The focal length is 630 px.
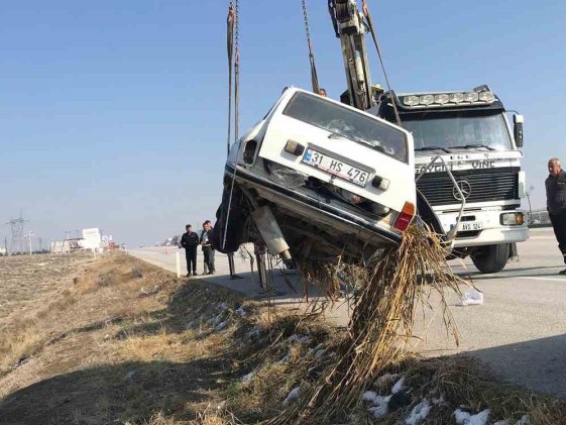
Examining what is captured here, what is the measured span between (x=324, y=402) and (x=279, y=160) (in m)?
1.99

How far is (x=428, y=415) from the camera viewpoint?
4.20 m

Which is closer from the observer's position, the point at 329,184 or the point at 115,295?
the point at 329,184

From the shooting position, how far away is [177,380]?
7.63m

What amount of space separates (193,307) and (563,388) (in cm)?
1022

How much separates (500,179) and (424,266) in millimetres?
6328

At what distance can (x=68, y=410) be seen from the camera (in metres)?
7.27

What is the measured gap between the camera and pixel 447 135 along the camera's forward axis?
1109 centimetres

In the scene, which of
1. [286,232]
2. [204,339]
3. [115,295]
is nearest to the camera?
[286,232]

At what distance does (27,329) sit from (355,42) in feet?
47.9

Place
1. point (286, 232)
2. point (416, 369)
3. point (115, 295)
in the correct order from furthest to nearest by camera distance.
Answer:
point (115, 295) → point (286, 232) → point (416, 369)

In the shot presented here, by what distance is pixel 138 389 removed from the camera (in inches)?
295

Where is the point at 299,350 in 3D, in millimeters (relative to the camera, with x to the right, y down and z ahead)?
(179, 1500, 6851)

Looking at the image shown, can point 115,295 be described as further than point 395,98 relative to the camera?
Yes

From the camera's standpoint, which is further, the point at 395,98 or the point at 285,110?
the point at 395,98

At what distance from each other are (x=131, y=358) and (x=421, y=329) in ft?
14.4

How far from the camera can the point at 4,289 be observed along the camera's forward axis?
147ft

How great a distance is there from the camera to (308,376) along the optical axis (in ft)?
19.8

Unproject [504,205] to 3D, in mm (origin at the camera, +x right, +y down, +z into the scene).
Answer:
(3852, -124, 10818)

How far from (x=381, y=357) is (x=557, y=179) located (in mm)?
7378

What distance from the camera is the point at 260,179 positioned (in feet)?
16.4

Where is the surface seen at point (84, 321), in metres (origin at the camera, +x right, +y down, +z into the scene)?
(-5.34, 2.94, 17.36)

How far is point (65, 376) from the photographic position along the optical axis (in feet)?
30.5
